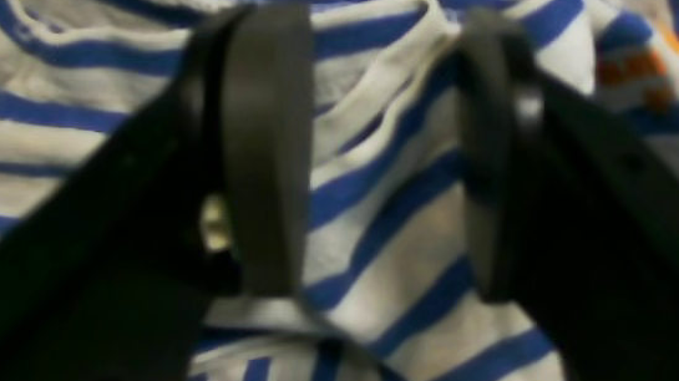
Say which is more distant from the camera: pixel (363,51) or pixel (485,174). Pixel (363,51).
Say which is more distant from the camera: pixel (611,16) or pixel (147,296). Pixel (611,16).
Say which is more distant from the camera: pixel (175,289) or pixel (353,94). Pixel (353,94).
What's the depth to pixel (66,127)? 5.8 inches.
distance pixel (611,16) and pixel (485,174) 1.6 inches.
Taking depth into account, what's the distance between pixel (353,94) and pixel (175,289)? 1.9 inches.
